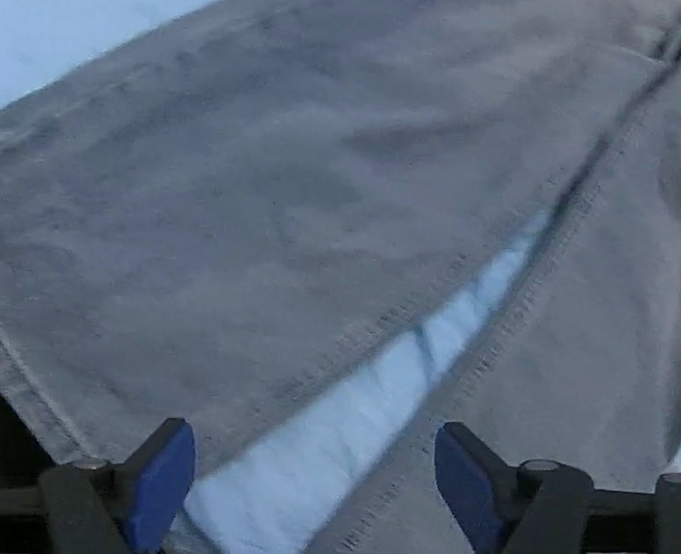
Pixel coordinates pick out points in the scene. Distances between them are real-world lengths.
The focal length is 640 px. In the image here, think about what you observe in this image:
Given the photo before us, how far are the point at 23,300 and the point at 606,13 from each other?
0.453 m

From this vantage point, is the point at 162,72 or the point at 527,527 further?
the point at 162,72

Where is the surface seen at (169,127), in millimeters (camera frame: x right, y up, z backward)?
(-87, 77, -315)

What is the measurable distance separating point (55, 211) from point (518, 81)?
29.8 centimetres

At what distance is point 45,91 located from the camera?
303mm

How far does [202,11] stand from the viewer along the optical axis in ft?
1.132

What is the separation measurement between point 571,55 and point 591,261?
15.2 centimetres

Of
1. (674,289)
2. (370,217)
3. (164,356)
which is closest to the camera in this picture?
(164,356)

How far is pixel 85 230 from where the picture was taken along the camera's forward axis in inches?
11.88

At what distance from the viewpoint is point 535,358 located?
15.22 inches

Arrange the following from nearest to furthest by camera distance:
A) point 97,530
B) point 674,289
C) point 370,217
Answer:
1. point 97,530
2. point 370,217
3. point 674,289

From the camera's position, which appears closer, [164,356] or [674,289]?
[164,356]

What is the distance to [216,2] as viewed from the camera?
350 millimetres

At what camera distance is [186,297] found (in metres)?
0.320

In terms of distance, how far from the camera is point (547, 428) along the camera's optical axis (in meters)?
0.385

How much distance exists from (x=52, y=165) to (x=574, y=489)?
28.8 cm

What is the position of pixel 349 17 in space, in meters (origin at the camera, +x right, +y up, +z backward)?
(0.007, 0.159, -0.372)

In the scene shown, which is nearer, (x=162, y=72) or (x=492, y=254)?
(x=162, y=72)

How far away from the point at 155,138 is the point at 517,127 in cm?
23.0

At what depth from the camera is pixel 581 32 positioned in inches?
16.90

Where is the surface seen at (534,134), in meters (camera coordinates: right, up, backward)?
(0.129, 0.094, -0.404)

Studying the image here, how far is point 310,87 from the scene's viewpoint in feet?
1.157

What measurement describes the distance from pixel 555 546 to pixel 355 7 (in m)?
0.363
